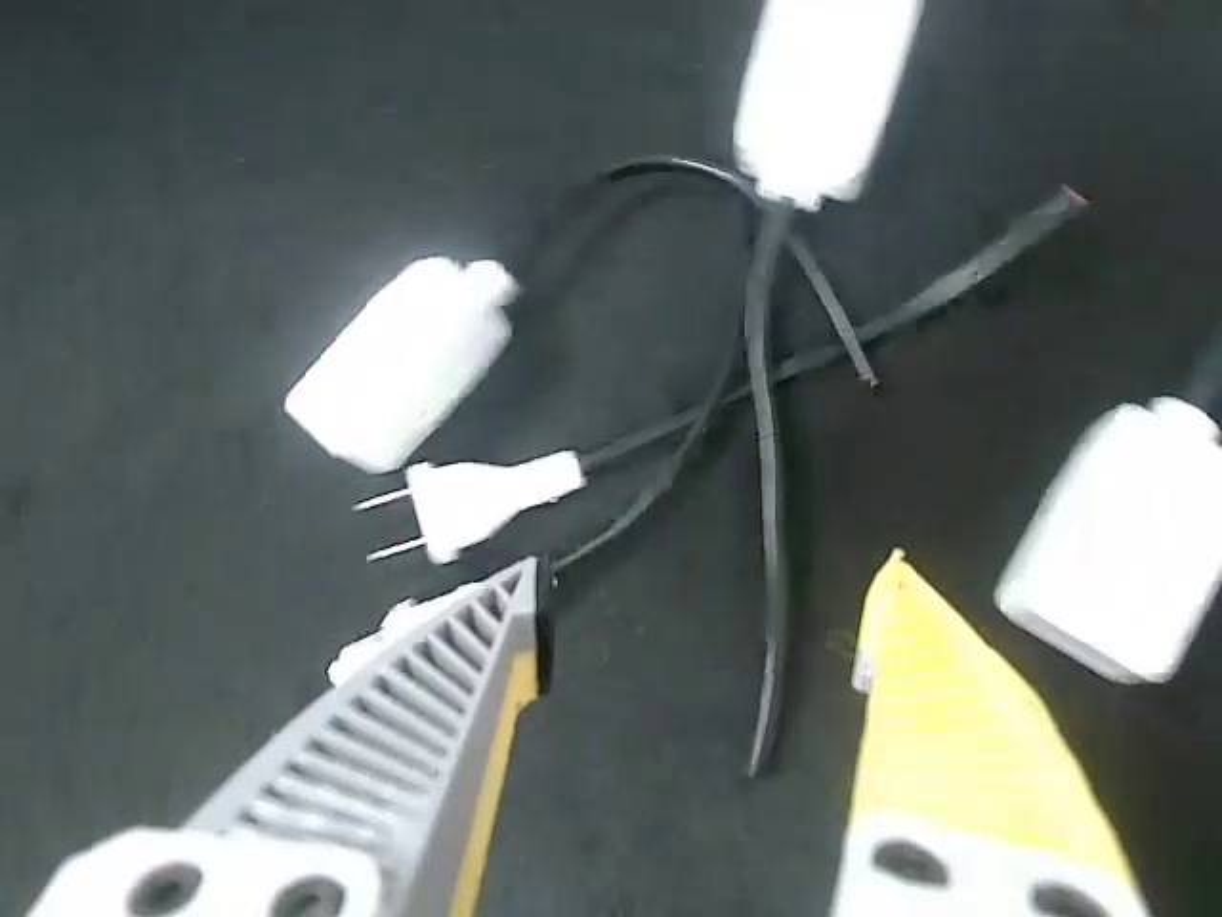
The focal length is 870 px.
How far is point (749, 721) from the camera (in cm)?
19.4
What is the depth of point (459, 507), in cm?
20.4
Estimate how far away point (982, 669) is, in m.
0.101
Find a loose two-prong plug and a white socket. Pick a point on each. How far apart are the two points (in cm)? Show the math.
Loose two-prong plug: pixel (476, 509), depth: about 20.4 cm
White socket: pixel (400, 360), depth: about 19.7 cm
Offset across the image: about 3.8 cm
Depth offset = 20.4 - 19.7 = 0.7 cm
Total distance = sqrt(offset across the image^2 + depth offset^2) = sqrt(3.8^2 + 0.7^2) = 3.9 cm
